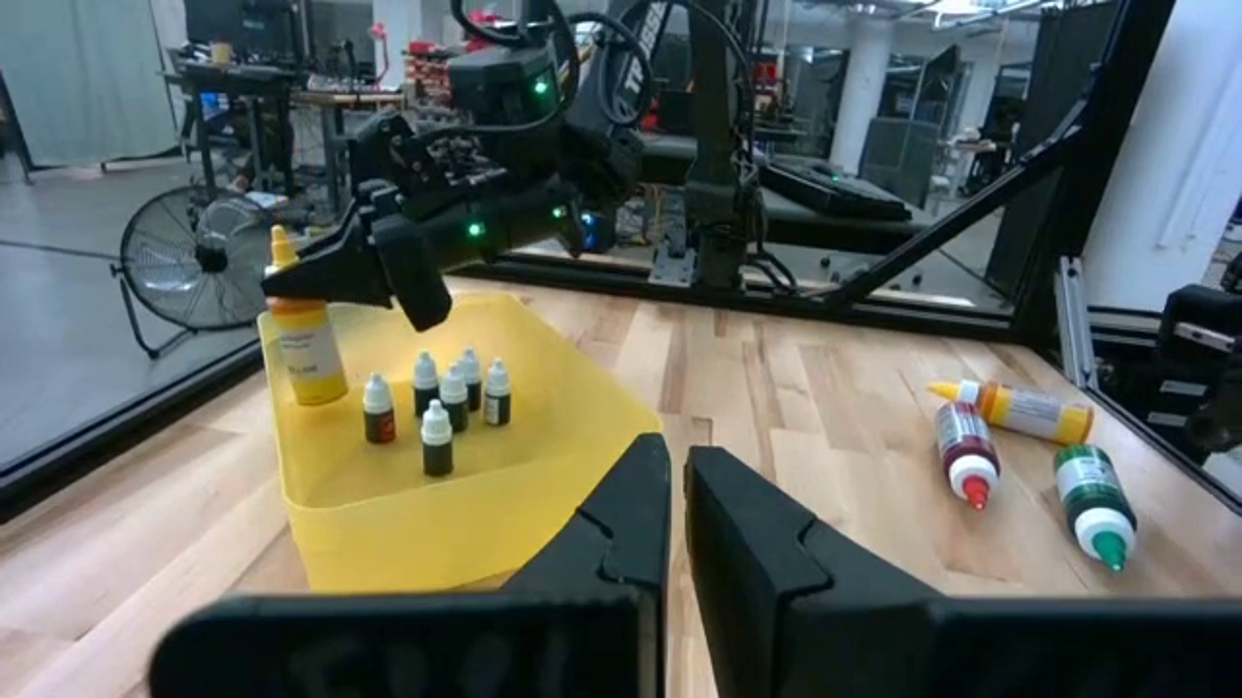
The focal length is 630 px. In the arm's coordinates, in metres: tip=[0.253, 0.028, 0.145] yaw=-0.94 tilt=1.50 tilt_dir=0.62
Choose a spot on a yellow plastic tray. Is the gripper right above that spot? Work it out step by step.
Yellow plastic tray: at (398, 530)
Spot straight below the gripper: below the picture
Offset right in the picture: about -0.110 m
Offset up in the picture: about 0.153 m
Picture right, in the arm's axes = (cos(yaw), sin(yaw)) = (cos(-0.94), sin(-0.94)) = (0.590, -0.808)
Picture up, in the arm's axes = (-sin(yaw), cos(yaw)) = (0.808, 0.590)
Move = offset right * picture right + offset up * picture up = -0.110 * (0.590, -0.808) + 0.153 * (0.808, 0.590) = (0.059, 0.179) m
Goal = tip + move = (0.253, 0.028) + (0.059, 0.179) = (0.312, 0.207) m
Distance to move = sqrt(0.059^2 + 0.179^2) = 0.188 m
Lined up (within 0.02 m)? 0.188 >= 0.02, so no
